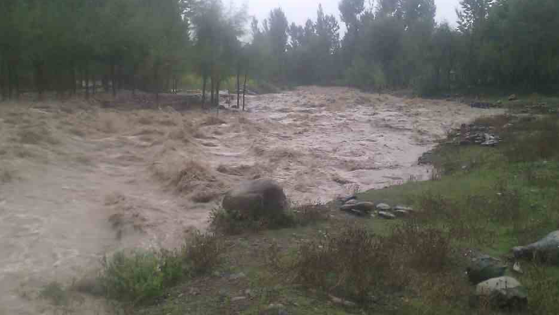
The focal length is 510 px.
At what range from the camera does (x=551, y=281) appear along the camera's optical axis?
240 inches

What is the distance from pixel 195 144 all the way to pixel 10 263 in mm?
14337

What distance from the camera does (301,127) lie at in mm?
30934

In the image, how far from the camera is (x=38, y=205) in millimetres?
11532

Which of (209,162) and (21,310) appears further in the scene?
(209,162)

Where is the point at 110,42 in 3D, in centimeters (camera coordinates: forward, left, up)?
(3487, 1163, 787)

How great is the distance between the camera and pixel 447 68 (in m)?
56.5

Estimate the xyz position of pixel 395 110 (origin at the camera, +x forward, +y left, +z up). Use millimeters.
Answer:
(41233, -9456, 3803)

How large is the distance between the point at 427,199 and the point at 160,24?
32.3m

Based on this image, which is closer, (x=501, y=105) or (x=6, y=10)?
(x=6, y=10)

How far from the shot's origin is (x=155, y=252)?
27.5 feet

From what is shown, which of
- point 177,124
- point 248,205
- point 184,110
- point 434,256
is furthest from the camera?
point 184,110

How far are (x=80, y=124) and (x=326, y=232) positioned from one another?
1728 cm

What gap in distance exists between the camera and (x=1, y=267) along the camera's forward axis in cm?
845

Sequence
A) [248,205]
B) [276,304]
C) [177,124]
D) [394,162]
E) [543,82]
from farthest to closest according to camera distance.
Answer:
[543,82] > [177,124] > [394,162] > [248,205] > [276,304]

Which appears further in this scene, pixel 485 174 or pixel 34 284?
pixel 485 174

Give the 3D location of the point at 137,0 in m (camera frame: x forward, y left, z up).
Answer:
(40.03, 11.27, 12.40)

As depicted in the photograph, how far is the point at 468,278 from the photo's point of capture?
649 centimetres

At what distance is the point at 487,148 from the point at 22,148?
51.1 ft

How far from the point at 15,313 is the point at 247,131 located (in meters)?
22.4

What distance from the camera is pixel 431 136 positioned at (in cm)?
2542

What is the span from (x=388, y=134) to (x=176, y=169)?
1489 cm

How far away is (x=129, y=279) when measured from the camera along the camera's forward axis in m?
7.07
